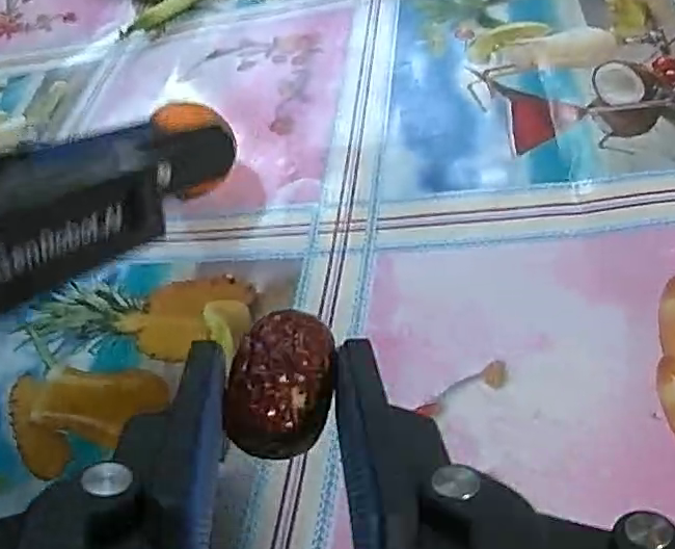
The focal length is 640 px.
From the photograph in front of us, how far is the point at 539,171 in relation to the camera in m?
0.201

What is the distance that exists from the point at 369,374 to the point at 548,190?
0.114 metres

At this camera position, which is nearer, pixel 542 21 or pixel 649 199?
pixel 649 199

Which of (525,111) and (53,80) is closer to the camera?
(525,111)

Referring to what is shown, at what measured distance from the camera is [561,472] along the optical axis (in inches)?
5.76

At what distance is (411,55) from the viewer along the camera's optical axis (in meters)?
0.254

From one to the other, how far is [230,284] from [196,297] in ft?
0.041

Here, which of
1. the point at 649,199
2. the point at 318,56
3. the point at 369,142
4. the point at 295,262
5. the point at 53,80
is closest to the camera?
the point at 649,199

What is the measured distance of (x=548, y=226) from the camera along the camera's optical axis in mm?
188

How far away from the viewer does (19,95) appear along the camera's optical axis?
33.8 centimetres

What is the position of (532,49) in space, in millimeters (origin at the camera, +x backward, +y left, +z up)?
(-235, -79, 87)

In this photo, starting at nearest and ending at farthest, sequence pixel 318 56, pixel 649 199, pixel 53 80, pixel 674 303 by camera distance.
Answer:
1. pixel 674 303
2. pixel 649 199
3. pixel 318 56
4. pixel 53 80

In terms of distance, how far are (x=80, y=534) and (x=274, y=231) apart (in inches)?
6.25

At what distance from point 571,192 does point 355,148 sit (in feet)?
0.268

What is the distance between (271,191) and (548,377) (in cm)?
12.1

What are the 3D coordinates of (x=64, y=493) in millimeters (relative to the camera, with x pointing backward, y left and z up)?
(-75, 35, -30)

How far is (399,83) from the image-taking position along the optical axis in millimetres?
246

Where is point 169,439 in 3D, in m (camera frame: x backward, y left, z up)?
(-0.091, 0.025, -0.025)

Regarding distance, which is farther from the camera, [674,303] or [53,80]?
[53,80]

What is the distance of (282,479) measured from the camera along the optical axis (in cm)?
16.7

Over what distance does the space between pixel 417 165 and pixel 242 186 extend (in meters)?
0.067

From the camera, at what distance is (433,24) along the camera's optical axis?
0.262m

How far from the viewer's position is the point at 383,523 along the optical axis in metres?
0.079
